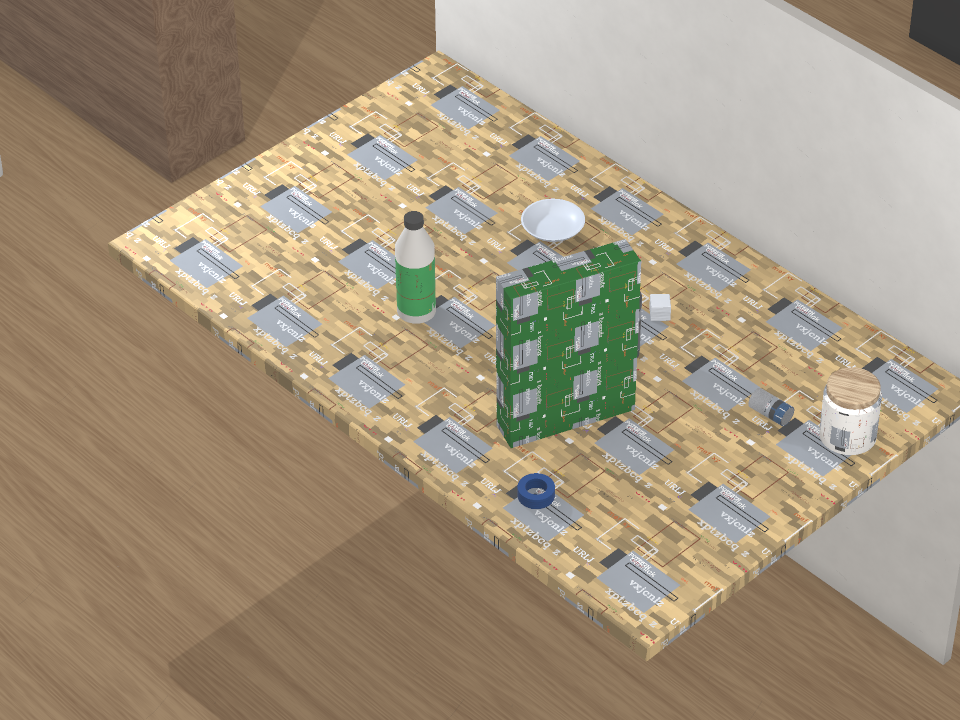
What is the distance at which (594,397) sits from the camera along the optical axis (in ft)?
13.465

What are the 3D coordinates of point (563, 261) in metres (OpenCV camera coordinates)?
(0.118, -0.140, 3.955)

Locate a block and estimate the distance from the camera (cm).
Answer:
[660, 307], 428.2 cm

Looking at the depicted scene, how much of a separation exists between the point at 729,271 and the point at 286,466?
0.988m

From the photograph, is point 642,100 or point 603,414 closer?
point 603,414

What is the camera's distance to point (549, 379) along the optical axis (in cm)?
403.9

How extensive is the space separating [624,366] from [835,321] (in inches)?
15.88

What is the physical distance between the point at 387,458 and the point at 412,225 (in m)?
0.357

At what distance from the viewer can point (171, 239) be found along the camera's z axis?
4.450 meters

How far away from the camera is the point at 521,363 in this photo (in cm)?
399.3

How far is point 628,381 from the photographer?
13.490 ft

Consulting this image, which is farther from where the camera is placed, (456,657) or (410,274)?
(456,657)

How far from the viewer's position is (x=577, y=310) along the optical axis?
13.020 ft

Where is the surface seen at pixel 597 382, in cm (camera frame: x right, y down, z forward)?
(17.2, 3.3, 408.5)

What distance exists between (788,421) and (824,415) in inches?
3.32

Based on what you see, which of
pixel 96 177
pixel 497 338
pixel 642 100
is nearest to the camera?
pixel 497 338

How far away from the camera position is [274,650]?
4.643m

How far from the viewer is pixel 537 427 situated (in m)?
4.096
